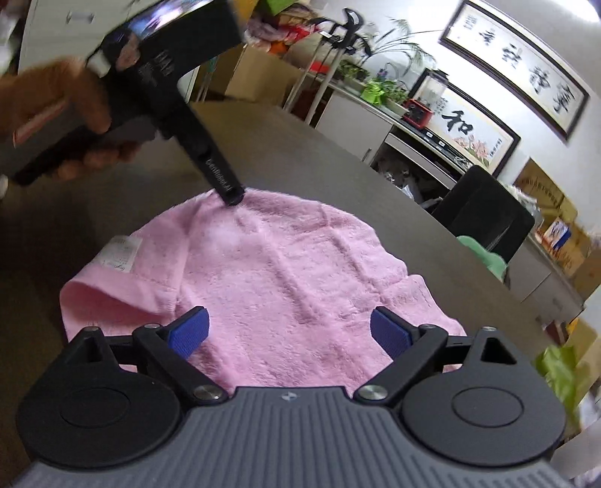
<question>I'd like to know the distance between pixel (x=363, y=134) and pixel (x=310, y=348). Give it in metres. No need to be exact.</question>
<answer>Straight line: 1.52 metres.</answer>
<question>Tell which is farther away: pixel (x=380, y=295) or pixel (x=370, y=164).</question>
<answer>Pixel (x=370, y=164) is deeper.</answer>
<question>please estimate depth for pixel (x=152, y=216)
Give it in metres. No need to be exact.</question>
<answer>Approximately 0.24 metres.</answer>
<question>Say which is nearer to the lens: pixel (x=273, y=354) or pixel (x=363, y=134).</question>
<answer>pixel (x=273, y=354)</answer>
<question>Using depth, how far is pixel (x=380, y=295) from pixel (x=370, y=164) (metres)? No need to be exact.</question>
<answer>The distance is about 1.43 metres.</answer>
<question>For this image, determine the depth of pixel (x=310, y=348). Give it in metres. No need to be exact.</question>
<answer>The depth is 0.20 metres.</answer>
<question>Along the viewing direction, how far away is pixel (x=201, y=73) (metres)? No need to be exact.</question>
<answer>It's roughly 1.16 metres from the lens.</answer>
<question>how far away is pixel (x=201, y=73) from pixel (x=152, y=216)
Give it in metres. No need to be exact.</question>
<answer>It comes to 1.29 metres.</answer>
